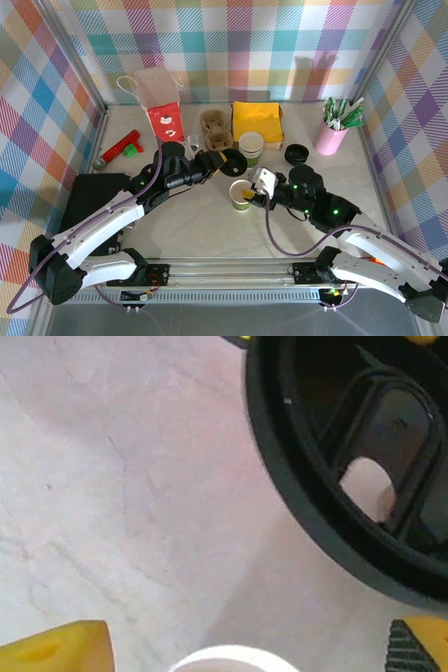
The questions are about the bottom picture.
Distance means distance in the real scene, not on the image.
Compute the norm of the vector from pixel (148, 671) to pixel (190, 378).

255 mm.

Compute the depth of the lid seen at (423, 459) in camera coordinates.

148 mm.

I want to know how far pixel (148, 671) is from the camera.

363 mm.

